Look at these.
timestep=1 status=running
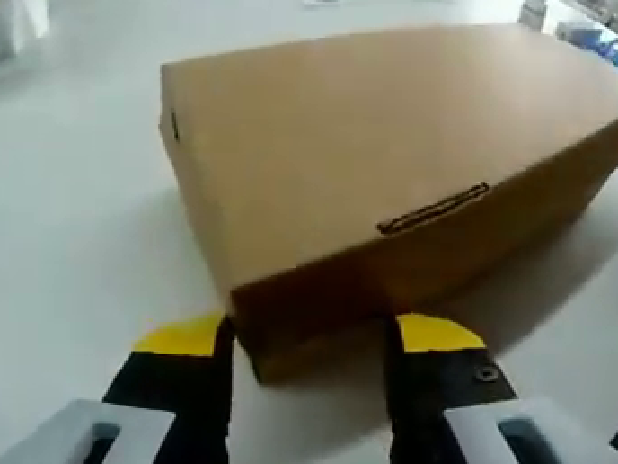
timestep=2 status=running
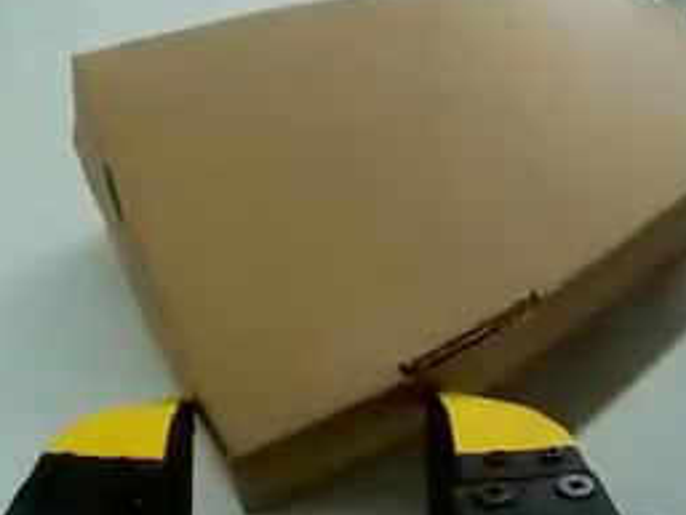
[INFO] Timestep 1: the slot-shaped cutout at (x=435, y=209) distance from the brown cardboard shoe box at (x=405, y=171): 0.017 metres
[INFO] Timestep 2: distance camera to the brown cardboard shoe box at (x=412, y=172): 0.152 metres
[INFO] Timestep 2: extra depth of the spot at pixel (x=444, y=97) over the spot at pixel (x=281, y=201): 0.033 metres
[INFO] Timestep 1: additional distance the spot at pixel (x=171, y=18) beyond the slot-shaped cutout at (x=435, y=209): 0.320 metres
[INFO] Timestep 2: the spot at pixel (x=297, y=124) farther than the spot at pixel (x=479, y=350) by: 0.032 metres
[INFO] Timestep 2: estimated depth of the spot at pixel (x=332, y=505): 0.183 metres
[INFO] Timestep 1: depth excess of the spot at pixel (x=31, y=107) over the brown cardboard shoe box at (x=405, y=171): 0.184 metres
